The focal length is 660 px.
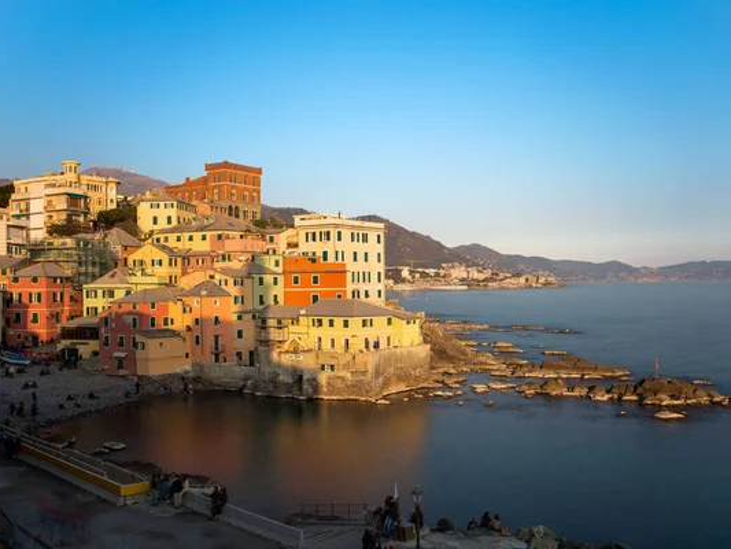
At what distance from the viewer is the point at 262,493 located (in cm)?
3385

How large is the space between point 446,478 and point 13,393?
32777 mm

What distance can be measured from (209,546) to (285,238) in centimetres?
5865

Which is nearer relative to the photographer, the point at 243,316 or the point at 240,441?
the point at 240,441

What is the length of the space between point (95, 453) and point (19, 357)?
25.4 metres

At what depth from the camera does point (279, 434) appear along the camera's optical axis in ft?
150

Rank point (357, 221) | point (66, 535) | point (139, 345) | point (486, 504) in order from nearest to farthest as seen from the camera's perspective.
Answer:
point (66, 535) < point (486, 504) < point (139, 345) < point (357, 221)

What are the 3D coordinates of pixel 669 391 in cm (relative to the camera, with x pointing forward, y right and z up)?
(5907, 2741, -1056)

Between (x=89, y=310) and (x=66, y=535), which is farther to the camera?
(x=89, y=310)

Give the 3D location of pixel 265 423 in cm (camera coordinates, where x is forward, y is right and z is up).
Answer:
(4845, -732, -1090)

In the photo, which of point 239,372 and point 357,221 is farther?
point 357,221

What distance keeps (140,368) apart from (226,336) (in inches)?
308

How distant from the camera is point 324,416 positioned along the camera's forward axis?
165 feet

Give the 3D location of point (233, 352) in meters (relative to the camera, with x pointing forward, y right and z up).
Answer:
(60.23, -11.97, -7.05)

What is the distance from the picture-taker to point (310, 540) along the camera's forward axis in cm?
1984

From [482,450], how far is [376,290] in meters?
31.3

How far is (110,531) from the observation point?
20.2m

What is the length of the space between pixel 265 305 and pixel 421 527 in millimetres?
43516

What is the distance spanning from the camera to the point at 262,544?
19386 mm

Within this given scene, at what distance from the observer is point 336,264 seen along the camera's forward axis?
6492 centimetres

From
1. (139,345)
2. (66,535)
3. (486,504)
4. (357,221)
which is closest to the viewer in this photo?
(66,535)

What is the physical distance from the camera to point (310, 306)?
58.8 m

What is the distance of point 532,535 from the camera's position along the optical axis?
22.6 meters
